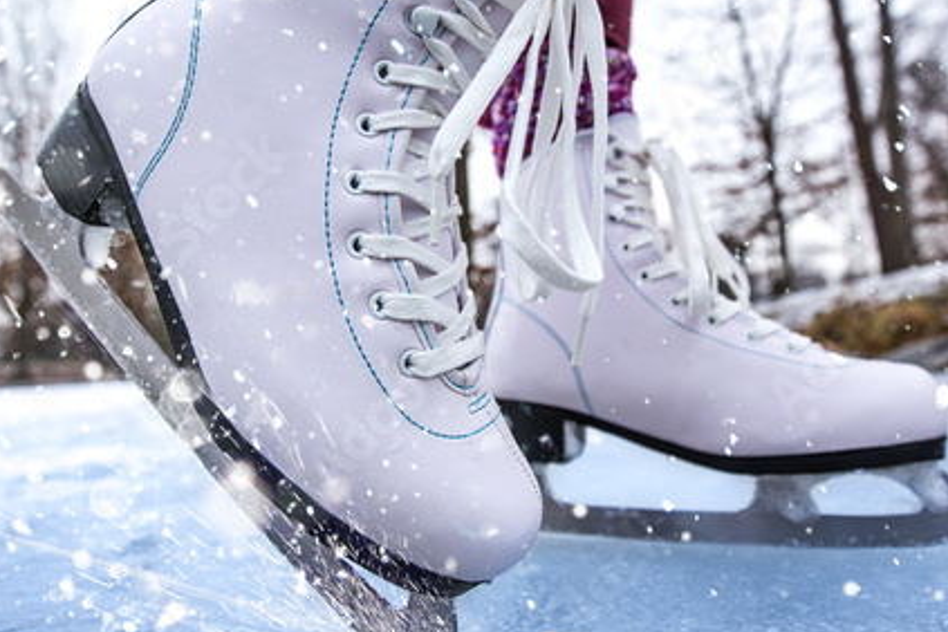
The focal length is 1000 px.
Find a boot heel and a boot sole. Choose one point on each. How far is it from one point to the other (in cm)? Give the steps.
Boot heel: at (84, 166), depth ≈ 40.5 cm
Boot sole: at (115, 205), depth ≈ 40.9 cm
Difference across the image ≈ 1.8 cm
Depth difference = 40.9 - 40.5 = 0.4 cm
Distance = √(difference across the image² + depth difference²) = √(1.8² + 0.4²) = 1.8 cm
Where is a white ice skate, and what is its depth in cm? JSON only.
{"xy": [711, 384], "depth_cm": 51.7}
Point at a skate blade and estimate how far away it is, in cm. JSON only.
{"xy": [182, 415], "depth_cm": 38.9}
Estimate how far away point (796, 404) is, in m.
0.506
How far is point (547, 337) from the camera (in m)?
0.543
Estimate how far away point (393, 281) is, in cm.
38.2
